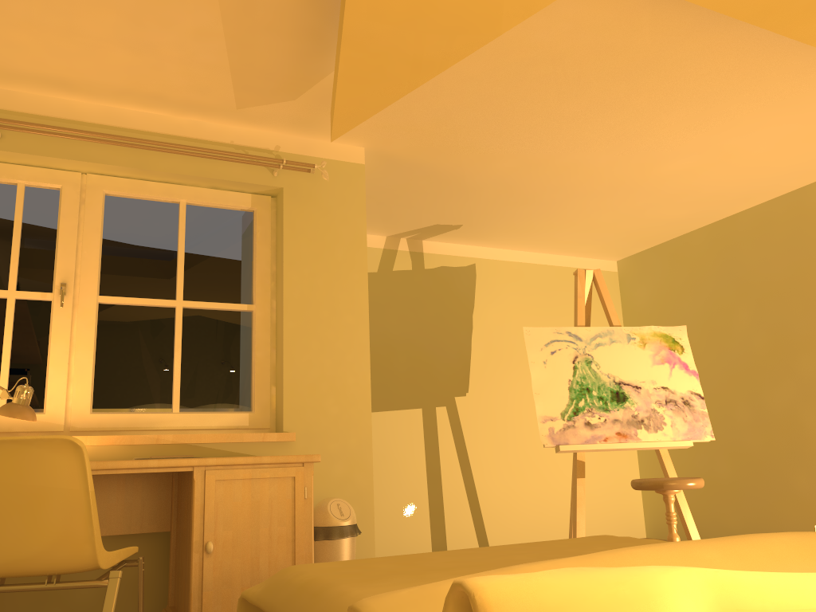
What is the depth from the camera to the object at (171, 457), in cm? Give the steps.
Edges: (146, 458), (190, 456)
Actual span parallel to the image plane: about 17.1 cm
Span in the image = sqrt((190 - 146)^2 + (458 - 456)^2) = 44 px
Focal length: about 710 px
Depth = focal length * actual span / span in the image = 710 * 17.1 / 44 = 275.9 cm
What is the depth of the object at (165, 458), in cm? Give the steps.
Edges: (135, 458), (205, 457)
Actual span parallel to the image plane: about 27.9 cm
Span in the image = sqrt((205 - 135)^2 + (458 - 457)^2) = 70 px
Depth = focal length * actual span / span in the image = 710 * 27.9 / 70 = 283.0 cm
